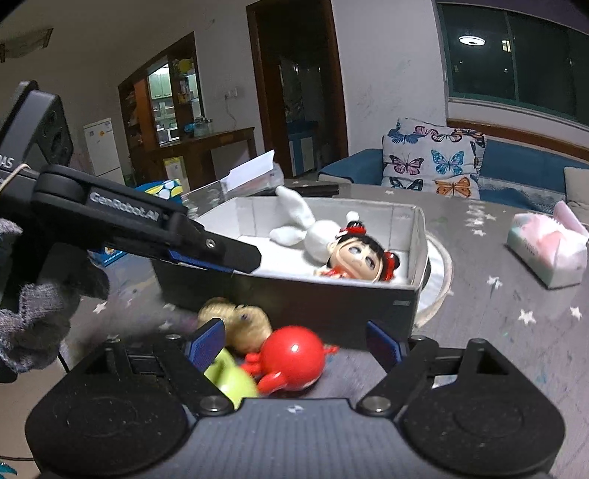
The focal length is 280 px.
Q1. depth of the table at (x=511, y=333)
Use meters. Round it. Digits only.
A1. 0.20

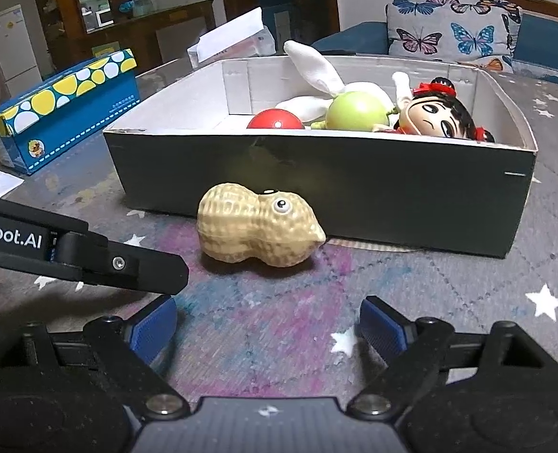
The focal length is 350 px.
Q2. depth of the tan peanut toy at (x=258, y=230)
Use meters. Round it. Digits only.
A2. 0.19

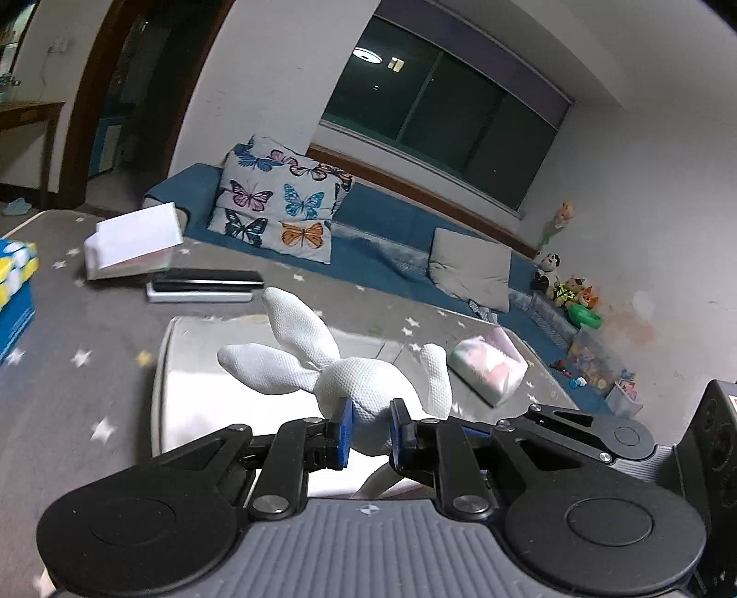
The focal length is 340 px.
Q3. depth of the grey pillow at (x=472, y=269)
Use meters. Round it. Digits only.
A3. 2.12

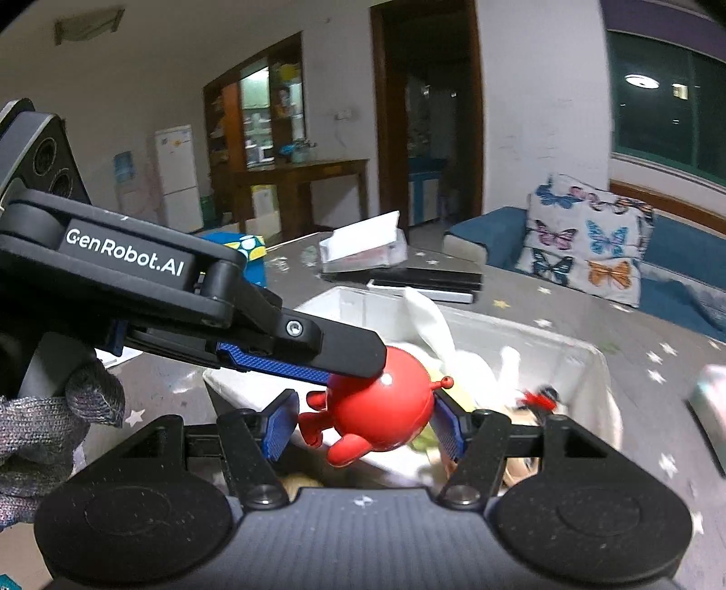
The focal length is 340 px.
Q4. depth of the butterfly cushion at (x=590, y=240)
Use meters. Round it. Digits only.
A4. 1.25

